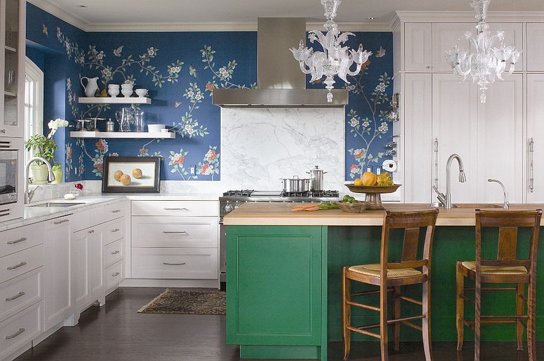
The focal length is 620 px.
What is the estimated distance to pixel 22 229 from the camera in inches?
143

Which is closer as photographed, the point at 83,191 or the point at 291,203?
the point at 291,203

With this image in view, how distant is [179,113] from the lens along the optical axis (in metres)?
6.37

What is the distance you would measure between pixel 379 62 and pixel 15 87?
3709mm

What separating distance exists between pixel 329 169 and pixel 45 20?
3.01 m

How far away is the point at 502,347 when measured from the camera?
3939 millimetres

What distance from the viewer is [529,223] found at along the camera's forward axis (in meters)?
3.43

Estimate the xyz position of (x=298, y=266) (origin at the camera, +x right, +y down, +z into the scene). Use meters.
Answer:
(0.16, 0.51, 3.65)

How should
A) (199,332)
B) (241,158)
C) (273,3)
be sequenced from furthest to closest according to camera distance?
(241,158), (273,3), (199,332)

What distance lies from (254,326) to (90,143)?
3.50 meters

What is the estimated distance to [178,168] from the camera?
6402 millimetres

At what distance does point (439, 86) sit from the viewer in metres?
5.81

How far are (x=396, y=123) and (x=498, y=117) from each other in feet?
3.08

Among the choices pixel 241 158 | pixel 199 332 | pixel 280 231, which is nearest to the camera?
pixel 280 231

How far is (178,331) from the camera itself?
4.33 meters

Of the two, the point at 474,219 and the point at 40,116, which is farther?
the point at 40,116

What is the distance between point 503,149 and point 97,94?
403cm

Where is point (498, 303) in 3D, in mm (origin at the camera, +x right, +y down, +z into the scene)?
(1470, 801, 4020)

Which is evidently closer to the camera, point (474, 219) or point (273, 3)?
point (474, 219)

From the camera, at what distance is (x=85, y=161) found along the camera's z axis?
642 cm

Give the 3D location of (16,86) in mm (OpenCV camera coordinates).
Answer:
(-1566, -577, 3787)

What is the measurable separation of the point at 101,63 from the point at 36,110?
939 millimetres

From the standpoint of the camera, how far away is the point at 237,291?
366 centimetres
